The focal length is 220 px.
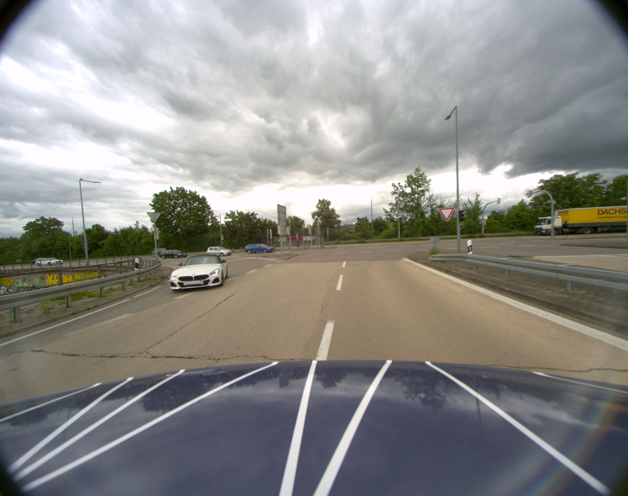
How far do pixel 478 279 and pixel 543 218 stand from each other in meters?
43.1

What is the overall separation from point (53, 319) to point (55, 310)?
4.17ft

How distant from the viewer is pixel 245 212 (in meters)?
57.4

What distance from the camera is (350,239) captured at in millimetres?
47289

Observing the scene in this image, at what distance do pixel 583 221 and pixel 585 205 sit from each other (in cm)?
516

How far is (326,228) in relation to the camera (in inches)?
1914

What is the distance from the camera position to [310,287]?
27.9ft

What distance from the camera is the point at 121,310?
6.72 metres

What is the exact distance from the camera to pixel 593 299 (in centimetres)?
479

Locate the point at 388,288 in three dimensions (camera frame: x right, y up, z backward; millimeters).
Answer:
(2492, -1300, -7535)

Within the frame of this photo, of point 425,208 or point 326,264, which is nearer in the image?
point 326,264

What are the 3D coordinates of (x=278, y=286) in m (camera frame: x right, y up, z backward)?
(-1.53, -1.48, -9.18)

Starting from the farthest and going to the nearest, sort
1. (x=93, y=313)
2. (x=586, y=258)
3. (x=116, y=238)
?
(x=116, y=238) > (x=586, y=258) > (x=93, y=313)

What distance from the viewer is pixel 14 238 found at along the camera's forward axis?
222 feet

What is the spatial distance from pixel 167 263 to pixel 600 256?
36.2 metres

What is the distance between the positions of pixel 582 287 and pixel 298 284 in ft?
25.2

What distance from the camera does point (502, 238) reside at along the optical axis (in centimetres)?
3258

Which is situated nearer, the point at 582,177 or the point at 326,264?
the point at 326,264

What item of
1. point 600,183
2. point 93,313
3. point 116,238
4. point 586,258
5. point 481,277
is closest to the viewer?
point 93,313

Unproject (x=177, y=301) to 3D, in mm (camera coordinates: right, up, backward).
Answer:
(-4633, -1729, -7443)

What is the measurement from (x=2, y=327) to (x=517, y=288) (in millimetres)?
13277

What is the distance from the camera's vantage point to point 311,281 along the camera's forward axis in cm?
971
